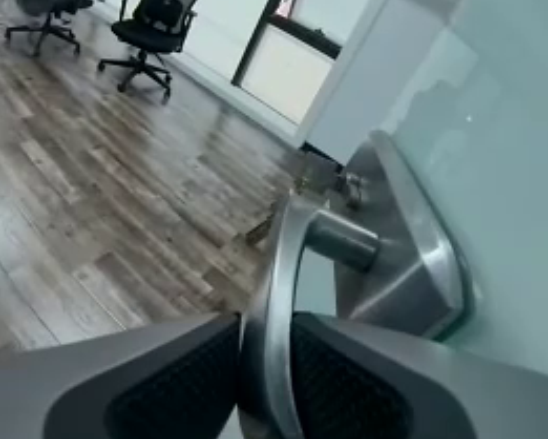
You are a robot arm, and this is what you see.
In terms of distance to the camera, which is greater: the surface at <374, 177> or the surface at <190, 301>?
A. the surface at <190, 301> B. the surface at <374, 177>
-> A. the surface at <190, 301>
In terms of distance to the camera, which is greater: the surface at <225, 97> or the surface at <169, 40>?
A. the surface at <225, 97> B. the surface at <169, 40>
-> A. the surface at <225, 97>
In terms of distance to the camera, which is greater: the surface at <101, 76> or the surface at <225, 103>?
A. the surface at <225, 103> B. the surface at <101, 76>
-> A. the surface at <225, 103>
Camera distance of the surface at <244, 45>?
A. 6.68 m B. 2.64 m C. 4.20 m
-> B. 2.64 m
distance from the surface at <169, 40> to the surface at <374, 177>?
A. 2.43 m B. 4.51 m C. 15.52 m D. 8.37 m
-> A. 2.43 m
